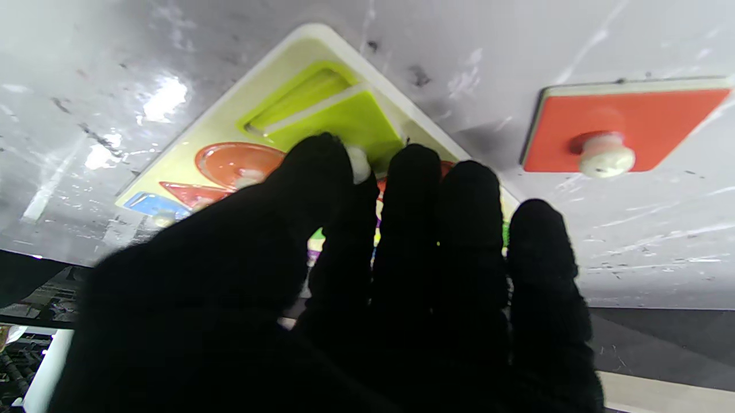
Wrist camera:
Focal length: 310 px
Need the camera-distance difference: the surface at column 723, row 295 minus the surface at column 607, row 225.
Along the depth axis, the surface at column 723, row 295 lies beyond the surface at column 607, row 225 by 11.3 cm.
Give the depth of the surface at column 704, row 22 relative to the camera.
The distance from the camera to the surface at column 704, row 22 comes out to 6.3 cm.
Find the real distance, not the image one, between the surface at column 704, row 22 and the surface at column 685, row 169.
The distance separating the surface at column 704, row 22 and the surface at column 685, row 169 is roughly 7.0 cm.
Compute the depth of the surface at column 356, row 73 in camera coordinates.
From where the picture was taken, the surface at column 356, row 73 is about 8.4 cm away.
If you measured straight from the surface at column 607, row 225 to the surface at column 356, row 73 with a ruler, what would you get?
The segment joining the surface at column 607, row 225 and the surface at column 356, row 73 has a length of 15.8 cm.
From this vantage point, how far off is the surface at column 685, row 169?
The distance from the camera to the surface at column 685, row 169 comes out to 11.1 cm.
